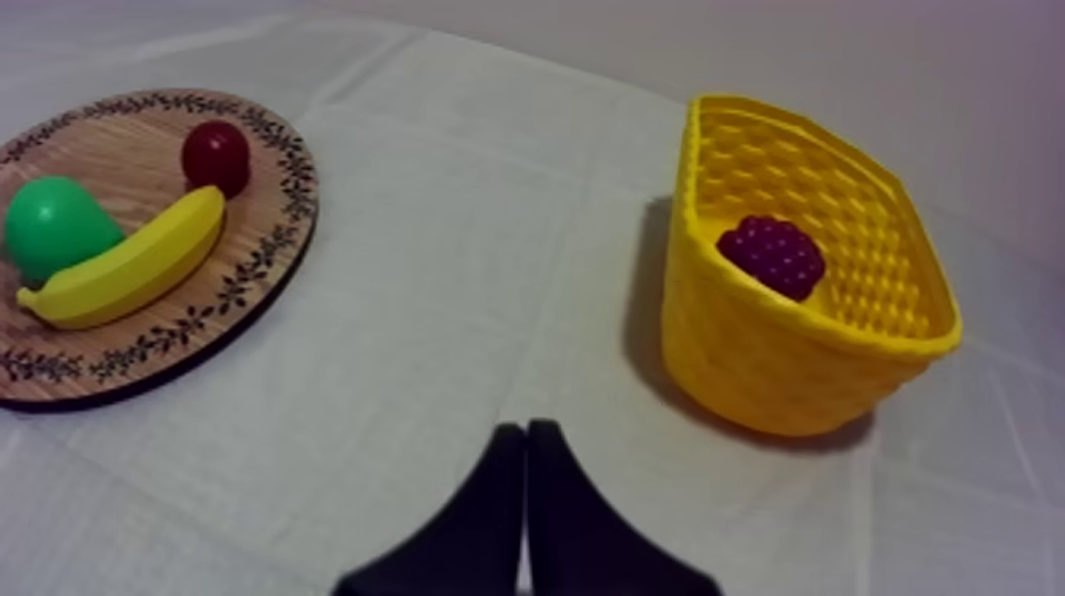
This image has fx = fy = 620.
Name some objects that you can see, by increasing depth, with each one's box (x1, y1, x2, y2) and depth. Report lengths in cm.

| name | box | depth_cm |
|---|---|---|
| green toy fruit | [5, 176, 124, 281] | 25.3 |
| yellow toy banana | [16, 185, 225, 330] | 27.0 |
| red toy fruit | [181, 120, 250, 198] | 34.1 |
| yellow basket | [662, 97, 962, 436] | 36.1 |
| round wooden tray | [0, 89, 319, 411] | 37.4 |
| red toy fruit | [716, 216, 826, 301] | 39.4 |

